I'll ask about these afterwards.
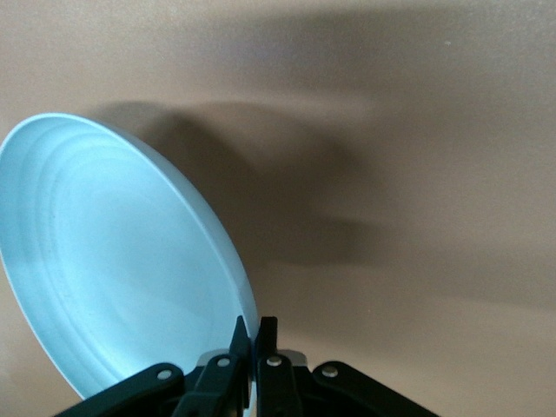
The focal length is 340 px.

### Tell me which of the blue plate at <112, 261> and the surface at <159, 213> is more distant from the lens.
The blue plate at <112, 261>.

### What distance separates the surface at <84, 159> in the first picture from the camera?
Approx. 16.6 centimeters.

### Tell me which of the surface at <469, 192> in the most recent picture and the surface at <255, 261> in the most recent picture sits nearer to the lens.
The surface at <469, 192> in the most recent picture.

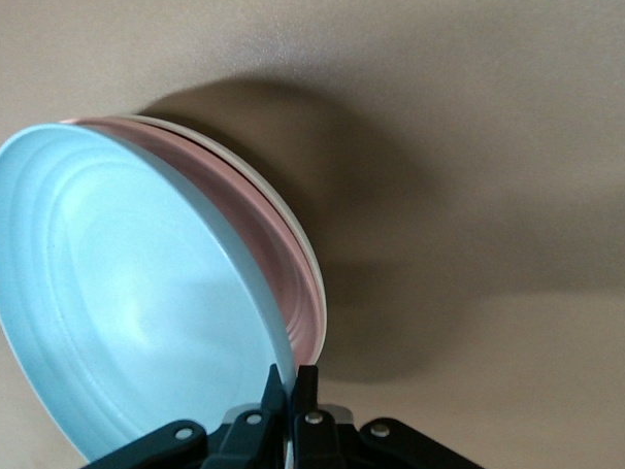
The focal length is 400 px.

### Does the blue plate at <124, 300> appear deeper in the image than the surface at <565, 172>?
Yes.

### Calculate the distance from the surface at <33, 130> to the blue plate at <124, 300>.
Approx. 9.0 centimeters.

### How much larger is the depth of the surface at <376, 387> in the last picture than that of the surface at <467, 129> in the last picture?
Approx. 9.5 centimeters.

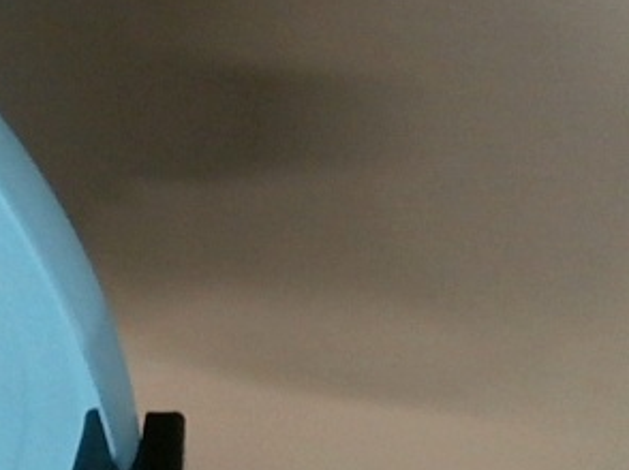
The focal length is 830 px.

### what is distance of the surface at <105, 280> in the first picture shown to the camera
Approx. 20.4 centimeters.

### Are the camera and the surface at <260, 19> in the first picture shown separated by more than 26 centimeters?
No.

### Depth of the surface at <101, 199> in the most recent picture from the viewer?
Approx. 27.5 centimeters.

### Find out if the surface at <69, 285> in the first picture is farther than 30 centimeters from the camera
No.

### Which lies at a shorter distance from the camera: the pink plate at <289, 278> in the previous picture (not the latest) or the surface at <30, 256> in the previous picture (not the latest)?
The pink plate at <289, 278> in the previous picture (not the latest).

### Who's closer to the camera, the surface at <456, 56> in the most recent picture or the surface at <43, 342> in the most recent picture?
The surface at <43, 342> in the most recent picture.

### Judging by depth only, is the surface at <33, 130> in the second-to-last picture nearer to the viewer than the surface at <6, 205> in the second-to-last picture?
Yes.

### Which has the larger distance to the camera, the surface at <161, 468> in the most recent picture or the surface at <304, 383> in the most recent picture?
The surface at <304, 383> in the most recent picture.

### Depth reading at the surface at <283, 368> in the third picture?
Approx. 31.1 centimeters.

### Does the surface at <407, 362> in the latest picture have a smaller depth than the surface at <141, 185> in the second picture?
No.

